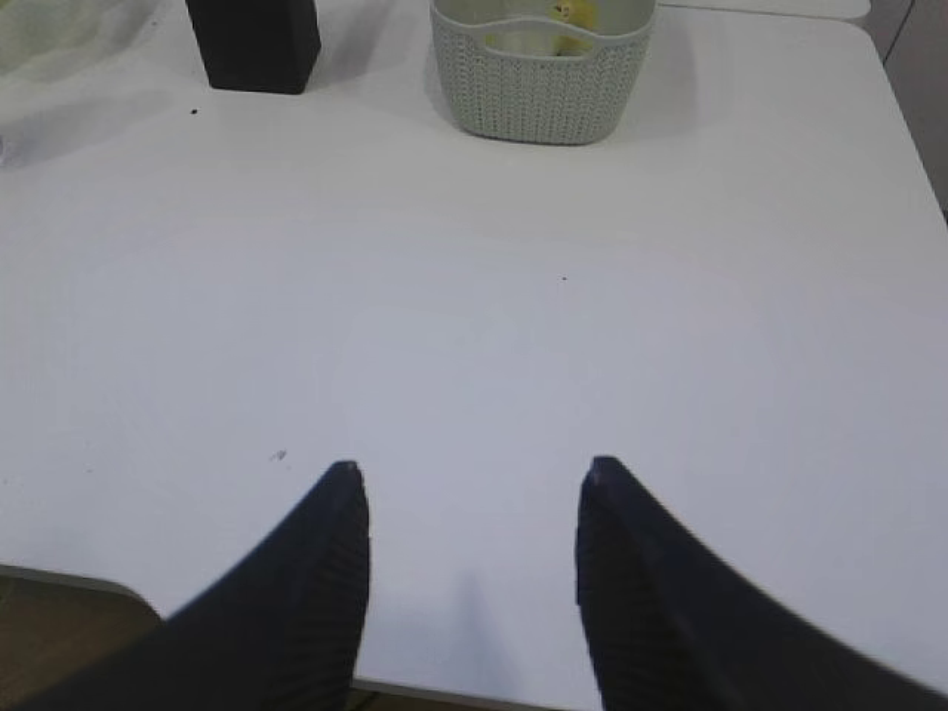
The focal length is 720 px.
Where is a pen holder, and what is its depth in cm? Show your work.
Position in the image: (255, 42)
Endpoints: (199, 47), (320, 47)
Span in pixels = 320 - 199 = 121 px
Actual span ≈ 9.4 cm
Depth = focal length · actual span / span in pixels = 720 · 9.4 / 121 = 55.9 cm
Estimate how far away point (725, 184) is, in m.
0.507
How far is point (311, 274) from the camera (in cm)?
44.8
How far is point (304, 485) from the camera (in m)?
0.361
